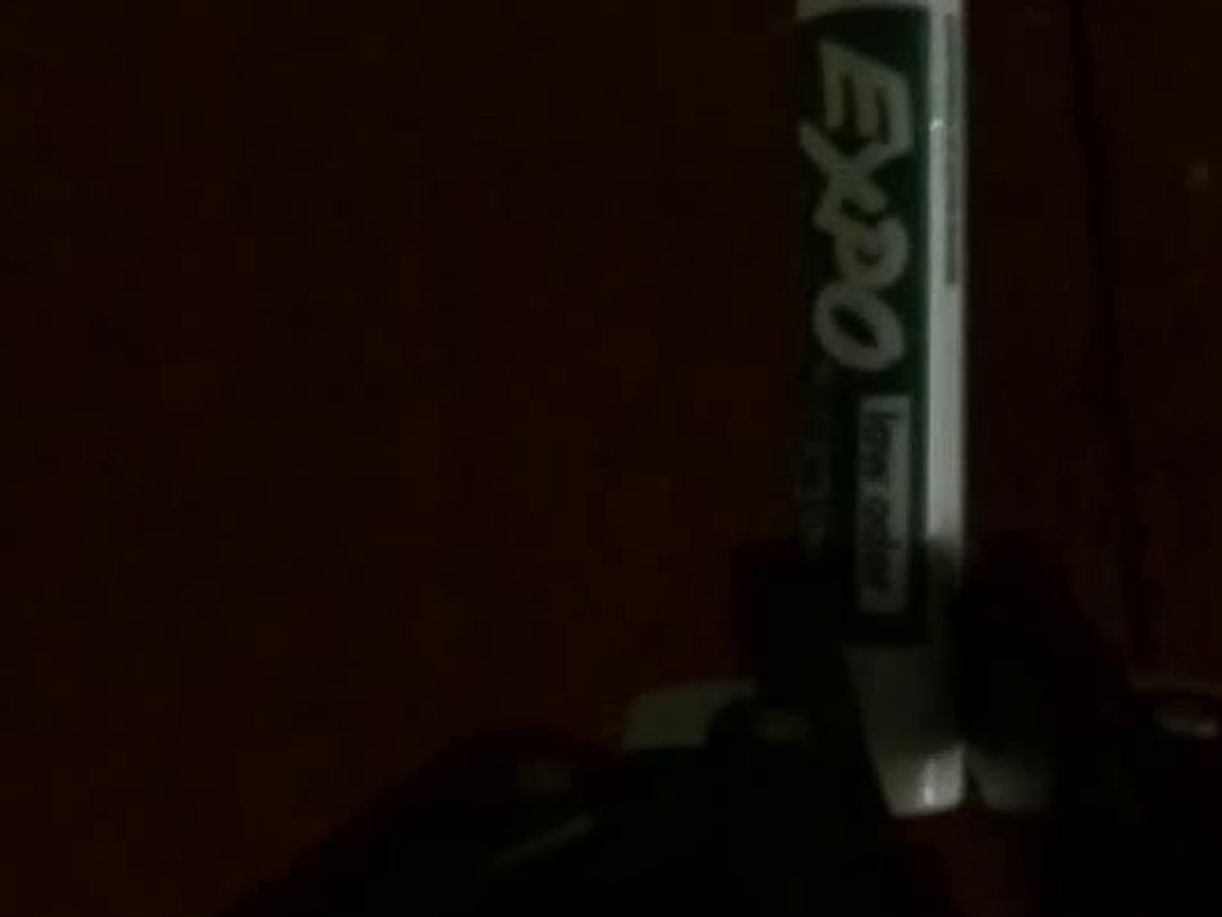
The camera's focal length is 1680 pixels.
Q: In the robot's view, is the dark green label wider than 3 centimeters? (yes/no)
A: No
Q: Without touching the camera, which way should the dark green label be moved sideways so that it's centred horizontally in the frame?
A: Left
